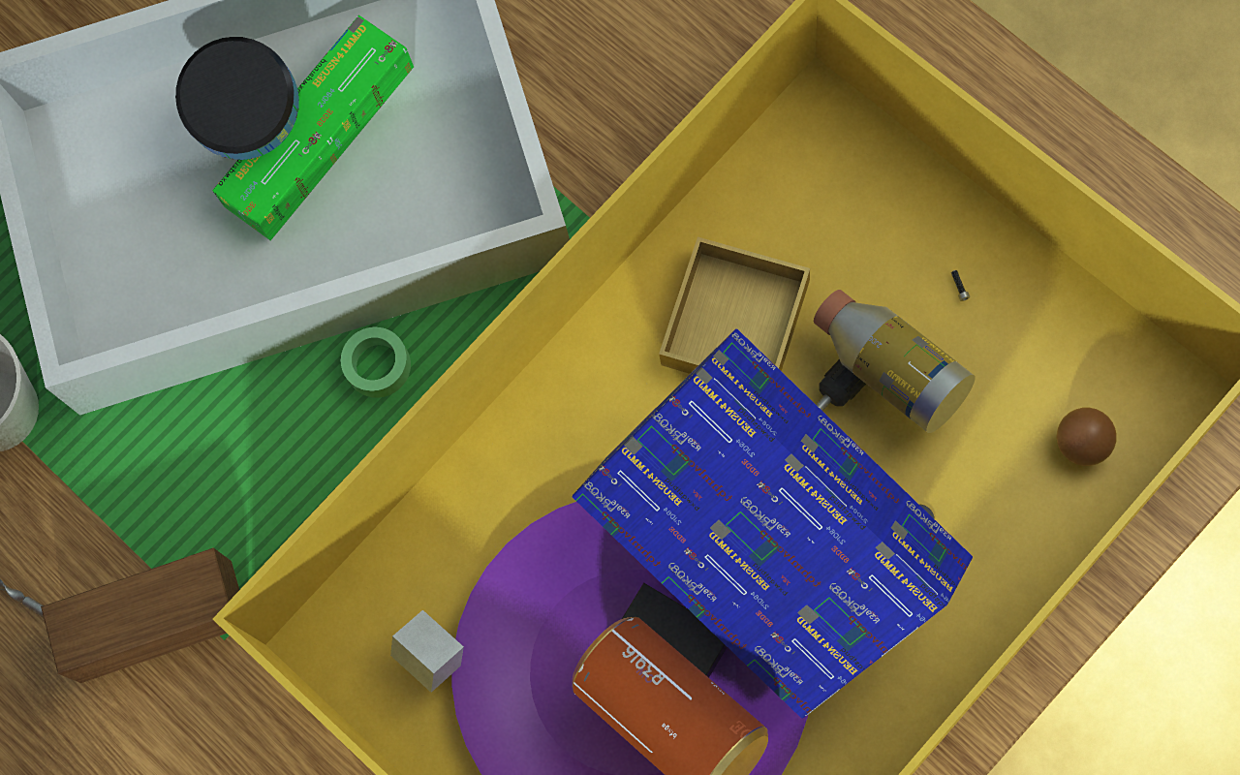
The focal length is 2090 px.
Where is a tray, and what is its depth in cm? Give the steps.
Position in the image: (732, 302)
Edge pixels: (677, 298), (791, 334)
Size in pixels = sqrt((791 - 677)^2 + (334 - 298)^2) = 120 px
Real size: about 8.6 cm
Depth = focal length * real size / size in pixels = 2090 * 8.6 / 120 = 149.8 cm
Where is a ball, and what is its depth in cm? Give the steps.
Position in the image: (1086, 436)
Edge pixels: (1057, 436), (1116, 436)
Size in pixels = 1116 - 1057 = 59 px
Real size: about 4.0 cm
Depth = focal length * real size / size in pixels = 2090 * 4.0 / 59 = 141.7 cm
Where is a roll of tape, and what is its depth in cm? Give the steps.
Position in the image: (366, 342)
Edge pixels: (354, 333), (397, 390)
Size in pixels = sqrt((397 - 354)^2 + (390 - 333)^2) = 71 px
Real size: about 5.3 cm
Depth = focal length * real size / size in pixels = 2090 * 5.3 / 71 = 156.0 cm
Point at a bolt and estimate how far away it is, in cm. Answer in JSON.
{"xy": [960, 287], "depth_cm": 150.2}
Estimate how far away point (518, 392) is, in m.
1.511
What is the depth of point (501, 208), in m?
1.548
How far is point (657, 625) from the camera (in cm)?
143.0
